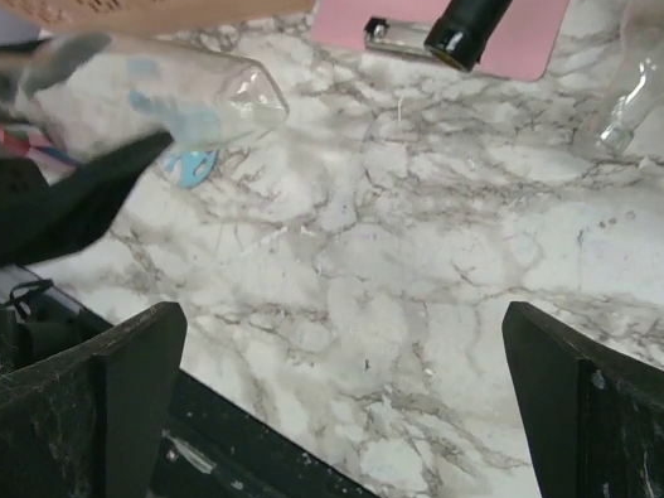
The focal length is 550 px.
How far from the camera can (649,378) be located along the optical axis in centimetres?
8.7

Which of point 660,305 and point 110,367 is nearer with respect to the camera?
point 110,367

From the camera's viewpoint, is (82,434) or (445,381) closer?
(82,434)

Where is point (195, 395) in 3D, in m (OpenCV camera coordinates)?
(-0.131, 0.142, 0.540)

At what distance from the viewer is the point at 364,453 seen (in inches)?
17.61

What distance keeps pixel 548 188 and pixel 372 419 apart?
0.229m

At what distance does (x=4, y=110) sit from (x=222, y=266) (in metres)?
0.296

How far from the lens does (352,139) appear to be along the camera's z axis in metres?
0.477

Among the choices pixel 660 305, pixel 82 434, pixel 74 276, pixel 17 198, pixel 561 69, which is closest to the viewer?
pixel 82 434

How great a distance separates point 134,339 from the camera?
0.118m

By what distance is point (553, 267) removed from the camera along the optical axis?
38.5 cm

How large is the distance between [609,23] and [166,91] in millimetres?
311

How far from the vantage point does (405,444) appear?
0.431 meters

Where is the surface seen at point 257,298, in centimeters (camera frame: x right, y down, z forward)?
(-6.8, 4.6, 51.3)

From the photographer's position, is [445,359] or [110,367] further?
[445,359]

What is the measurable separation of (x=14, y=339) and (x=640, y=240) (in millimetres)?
550

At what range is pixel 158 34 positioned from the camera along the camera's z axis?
0.604 meters

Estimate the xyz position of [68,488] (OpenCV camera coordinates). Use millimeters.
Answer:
(-44, 40, 93)

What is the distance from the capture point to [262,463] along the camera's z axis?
49.6 cm

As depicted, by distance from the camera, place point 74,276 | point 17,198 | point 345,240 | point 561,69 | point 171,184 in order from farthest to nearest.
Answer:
point 74,276 > point 171,184 > point 345,240 > point 561,69 > point 17,198

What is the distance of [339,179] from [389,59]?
0.364 ft

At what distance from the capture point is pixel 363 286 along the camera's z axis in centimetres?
46.0
